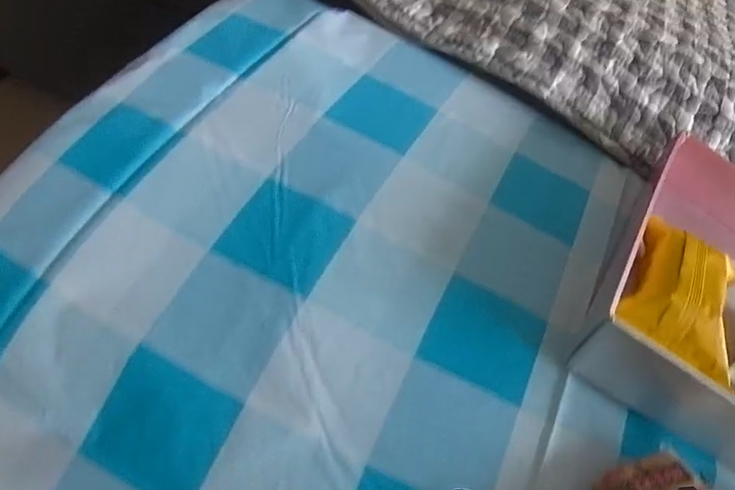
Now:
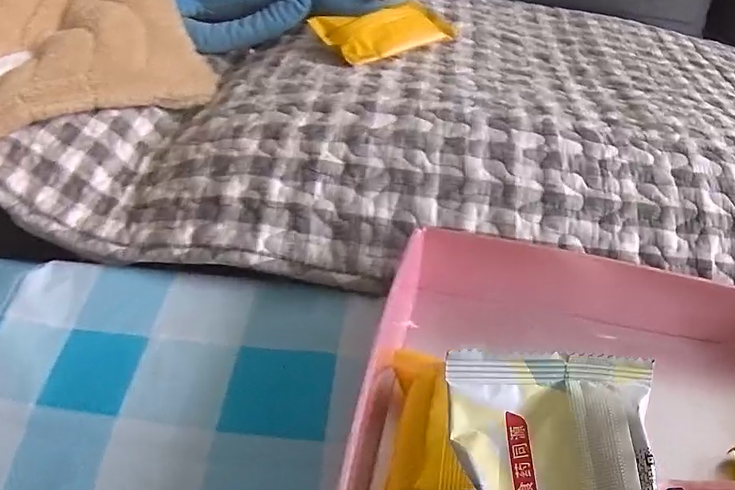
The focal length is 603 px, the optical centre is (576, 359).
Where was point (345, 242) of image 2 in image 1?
[618, 114]
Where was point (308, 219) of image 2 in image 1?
[596, 84]
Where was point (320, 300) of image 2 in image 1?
[581, 148]
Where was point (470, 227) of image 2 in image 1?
[712, 149]
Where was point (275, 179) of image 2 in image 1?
[578, 41]
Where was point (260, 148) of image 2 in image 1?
[568, 12]
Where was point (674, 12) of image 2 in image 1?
out of view
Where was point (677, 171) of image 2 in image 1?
out of view
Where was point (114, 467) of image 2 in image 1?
[394, 193]
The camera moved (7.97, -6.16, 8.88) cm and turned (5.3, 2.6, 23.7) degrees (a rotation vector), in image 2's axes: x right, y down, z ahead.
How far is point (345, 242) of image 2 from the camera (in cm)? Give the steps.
Same point in image 1: (618, 114)
Lens distortion: too large to triangulate
Depth by eye ≈ 32.1 cm
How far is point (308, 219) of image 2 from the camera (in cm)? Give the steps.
Same point in image 1: (596, 84)
Lens distortion: too large to triangulate
Depth by eye ≈ 31.4 cm
